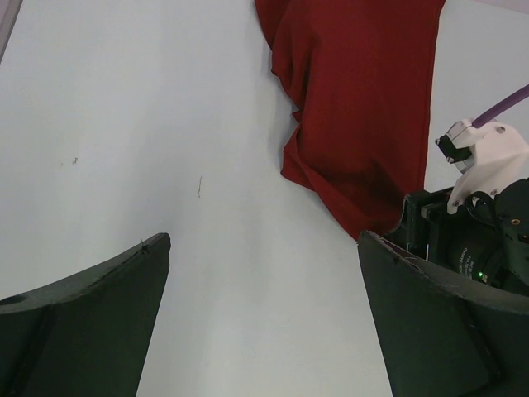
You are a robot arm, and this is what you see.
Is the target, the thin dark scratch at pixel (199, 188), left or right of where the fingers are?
Left
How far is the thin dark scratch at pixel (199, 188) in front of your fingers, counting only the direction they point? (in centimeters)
16.1 centimeters
